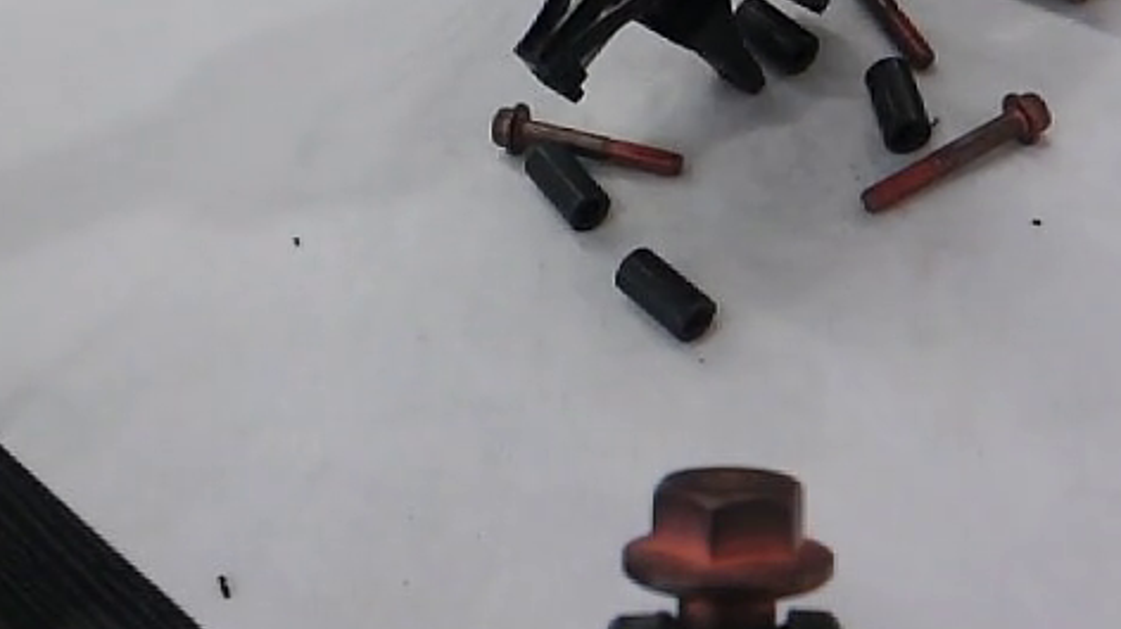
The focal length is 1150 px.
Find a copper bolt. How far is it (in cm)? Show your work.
Location: (511, 129)
Opposite edges: (491, 125), (677, 153)
Apparent span = √((677 - 491)² + (153 - 125)²) = 188 px
True span ≈ 7.3 cm
Distance = focal length · true span / apparent span = 1150 · 7.3 / 188 = 44.7 cm
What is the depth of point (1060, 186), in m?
0.41
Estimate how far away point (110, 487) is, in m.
0.39
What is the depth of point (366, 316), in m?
0.41
